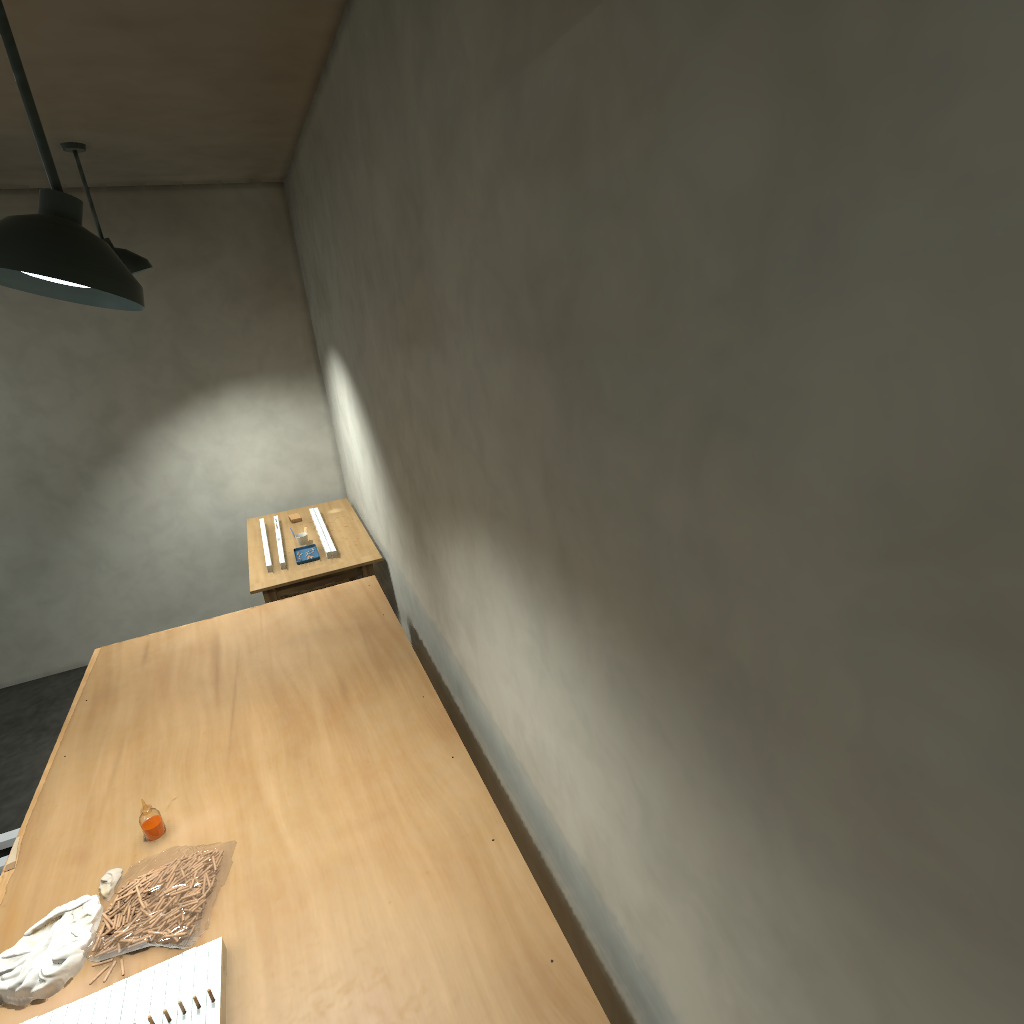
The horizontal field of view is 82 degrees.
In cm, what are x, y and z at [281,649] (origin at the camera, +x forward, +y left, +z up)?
(233.1, 91.3, -54.5)

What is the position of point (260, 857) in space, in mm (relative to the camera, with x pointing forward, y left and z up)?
(1453, 621, -853)

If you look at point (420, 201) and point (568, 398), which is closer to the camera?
point (568, 398)

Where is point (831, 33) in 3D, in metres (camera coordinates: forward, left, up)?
(0.417, -0.226, 0.339)

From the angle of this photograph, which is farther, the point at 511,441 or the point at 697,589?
the point at 511,441

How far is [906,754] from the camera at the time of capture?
49.3cm

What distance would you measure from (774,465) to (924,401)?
0.487ft

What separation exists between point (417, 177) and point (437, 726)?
1.50 meters

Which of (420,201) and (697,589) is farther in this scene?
(420,201)

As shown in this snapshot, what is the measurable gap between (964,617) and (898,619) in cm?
5.2

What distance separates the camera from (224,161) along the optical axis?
2.90 metres

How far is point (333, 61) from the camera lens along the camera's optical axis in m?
1.74

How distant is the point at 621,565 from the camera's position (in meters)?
0.86

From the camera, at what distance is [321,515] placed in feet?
12.37

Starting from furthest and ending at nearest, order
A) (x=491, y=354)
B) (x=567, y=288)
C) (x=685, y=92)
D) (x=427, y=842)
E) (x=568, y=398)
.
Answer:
(x=427, y=842), (x=491, y=354), (x=568, y=398), (x=567, y=288), (x=685, y=92)

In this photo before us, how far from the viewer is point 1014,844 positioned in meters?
0.43

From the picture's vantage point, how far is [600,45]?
64.4cm

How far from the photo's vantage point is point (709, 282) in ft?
1.89

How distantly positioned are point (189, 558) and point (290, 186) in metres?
2.39

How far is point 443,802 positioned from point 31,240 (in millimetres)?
1466

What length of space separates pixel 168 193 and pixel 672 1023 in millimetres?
4152

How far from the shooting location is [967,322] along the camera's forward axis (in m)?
0.38

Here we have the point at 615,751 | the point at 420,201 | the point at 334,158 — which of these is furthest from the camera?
the point at 334,158
